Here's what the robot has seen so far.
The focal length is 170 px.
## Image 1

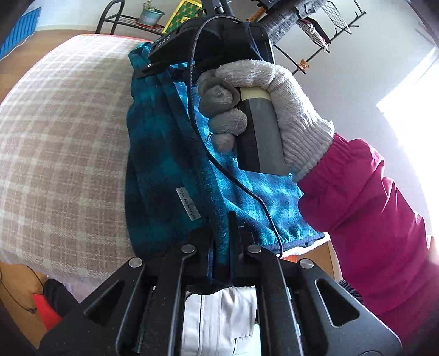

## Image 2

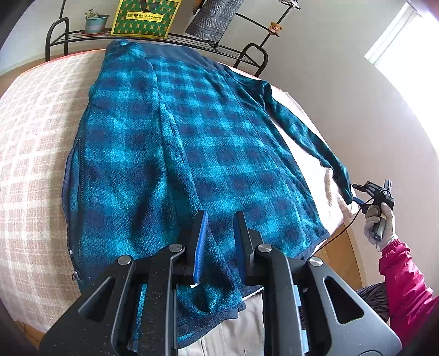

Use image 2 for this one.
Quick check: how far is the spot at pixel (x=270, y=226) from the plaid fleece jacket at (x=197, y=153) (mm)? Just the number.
148
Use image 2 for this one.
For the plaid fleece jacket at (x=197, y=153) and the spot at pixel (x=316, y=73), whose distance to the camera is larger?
spot at pixel (x=316, y=73)
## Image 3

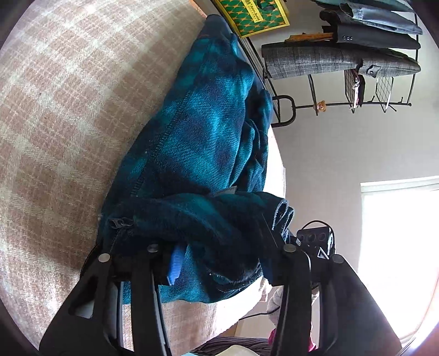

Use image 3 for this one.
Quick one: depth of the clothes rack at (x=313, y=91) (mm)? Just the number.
954
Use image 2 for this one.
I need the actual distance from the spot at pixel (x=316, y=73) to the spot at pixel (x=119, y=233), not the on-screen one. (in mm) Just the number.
1524
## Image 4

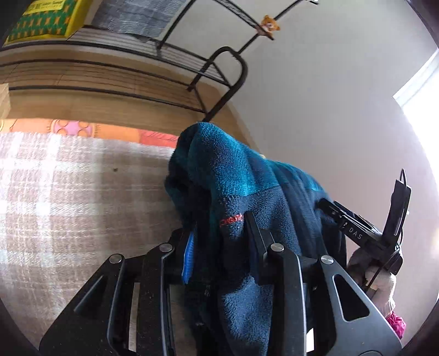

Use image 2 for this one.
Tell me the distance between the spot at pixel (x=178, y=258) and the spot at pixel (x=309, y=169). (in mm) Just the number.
404
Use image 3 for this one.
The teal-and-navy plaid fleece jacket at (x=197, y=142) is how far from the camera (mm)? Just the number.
152
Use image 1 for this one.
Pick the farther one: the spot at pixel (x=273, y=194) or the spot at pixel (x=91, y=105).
spot at pixel (x=273, y=194)
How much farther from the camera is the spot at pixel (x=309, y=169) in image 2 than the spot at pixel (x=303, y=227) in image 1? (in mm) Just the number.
84
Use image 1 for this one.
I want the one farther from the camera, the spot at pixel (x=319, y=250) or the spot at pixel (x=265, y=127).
spot at pixel (x=319, y=250)
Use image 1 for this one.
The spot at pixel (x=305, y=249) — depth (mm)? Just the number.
320
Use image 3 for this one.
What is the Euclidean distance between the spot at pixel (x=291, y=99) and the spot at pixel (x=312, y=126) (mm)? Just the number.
395
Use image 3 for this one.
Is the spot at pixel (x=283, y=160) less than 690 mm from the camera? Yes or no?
no
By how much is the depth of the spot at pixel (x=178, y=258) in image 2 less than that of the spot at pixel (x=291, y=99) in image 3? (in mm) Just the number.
1161
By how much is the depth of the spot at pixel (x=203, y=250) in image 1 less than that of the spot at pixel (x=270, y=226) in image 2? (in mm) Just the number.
138
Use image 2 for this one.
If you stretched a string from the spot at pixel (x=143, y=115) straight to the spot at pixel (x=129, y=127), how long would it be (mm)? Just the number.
30
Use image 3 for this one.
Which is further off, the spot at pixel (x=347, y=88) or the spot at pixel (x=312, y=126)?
spot at pixel (x=312, y=126)
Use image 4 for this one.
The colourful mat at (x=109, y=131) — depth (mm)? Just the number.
156
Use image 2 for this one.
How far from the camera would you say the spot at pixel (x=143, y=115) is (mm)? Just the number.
204
